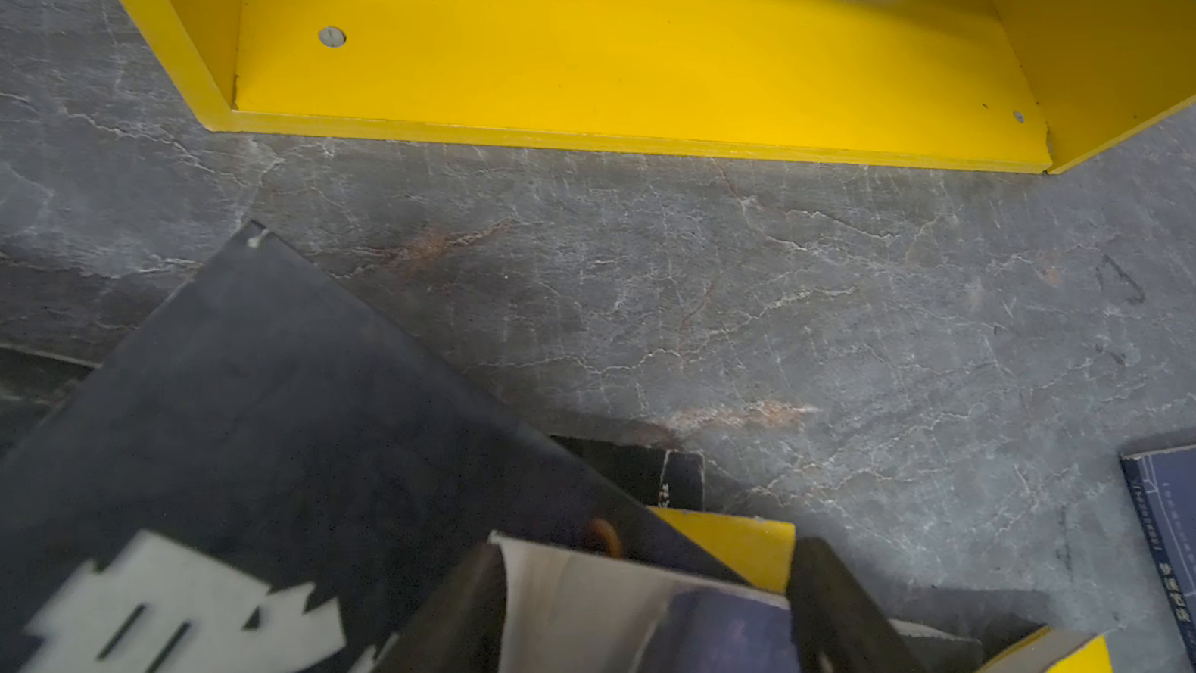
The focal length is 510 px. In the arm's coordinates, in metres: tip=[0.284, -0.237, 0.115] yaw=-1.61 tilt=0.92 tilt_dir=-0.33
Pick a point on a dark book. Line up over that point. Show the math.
Dark book: pixel (184, 565)
Spot straight below the gripper: (603, 567)
Error right in the image ≈ -0.078 m
Error up in the image ≈ 0.003 m
Image right, in the arm's axes = (cos(yaw), sin(yaw)) = (cos(-1.61), sin(-1.61)) = (-0.039, -0.999)
Image up, in the arm's axes = (-sin(yaw), cos(yaw)) = (0.999, -0.039)
Move = error right × image right + error up × image up = -0.078 × (-0.039, -0.999) + 0.003 × (0.999, -0.039) = (0.006, 0.078) m
New position = tip + move = (0.284, -0.237) + (0.006, 0.078) = (0.290, -0.159) m
Distance to move = √(0.006² + 0.078²) = 0.078 m
Lined up before moving (within 0.02 m)? 0.078 ≥ 0.02, so no
